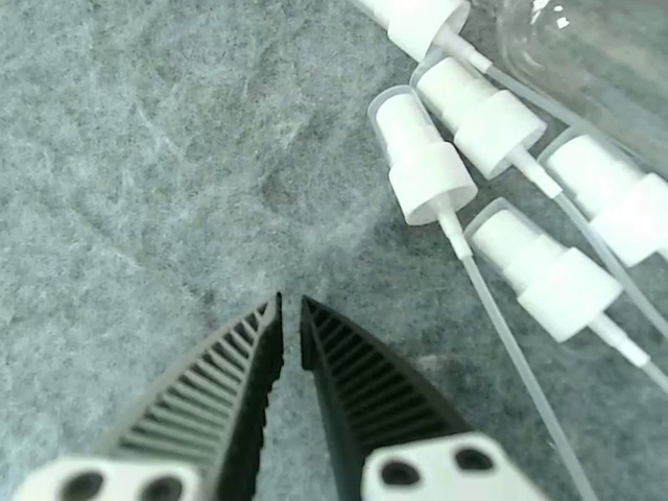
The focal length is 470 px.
Prompt: what is distance of the white spray tops at 422,158 to the camera
Report lengths in cm. Leave out the unit.
Response: 14.5

Prompt: i need the depth for pixel 516,264
Report lengths in cm. Leave out the unit.
Response: 13.8

Prompt: Note to self: check how much farther pixel 167,148 is from the camera than pixel 571,225. Report lengths in cm. Leave out the unit.
Response: 2.7

Prompt: how far away is pixel 651,30 from the camera in this shot
Report lengths in cm. Leave out the unit.
Response: 16.2

Prompt: Quick one: depth of pixel 498,271? Report lengths in cm. Leave out the unit.
Response: 14.4

Prompt: If I'm looking through this camera, how far away is pixel 360,446? Report lengths in cm. Leave out the unit.
Response: 8.4

Prompt: If I drew a straight line from pixel 167,148 to the white spray tops at 422,158, how long would it be? Report lengths in cm. Leave out the unit.
Response: 9.6

